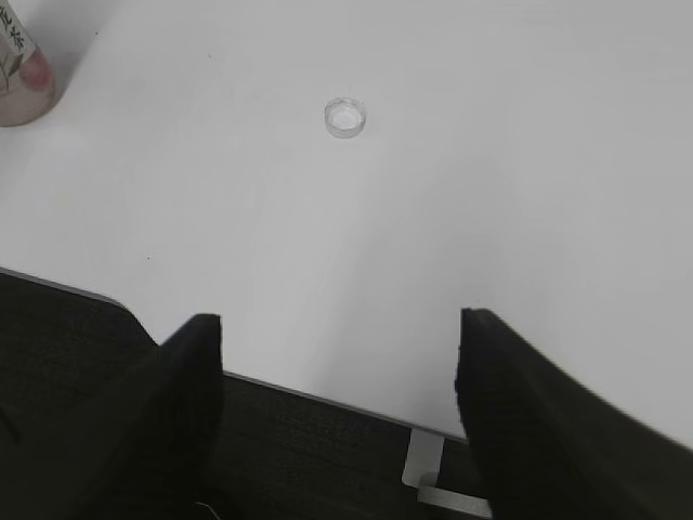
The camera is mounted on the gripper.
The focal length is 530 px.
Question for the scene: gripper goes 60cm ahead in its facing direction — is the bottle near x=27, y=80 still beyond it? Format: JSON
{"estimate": false}
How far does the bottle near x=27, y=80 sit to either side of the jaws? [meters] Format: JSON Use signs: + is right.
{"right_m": -0.216}
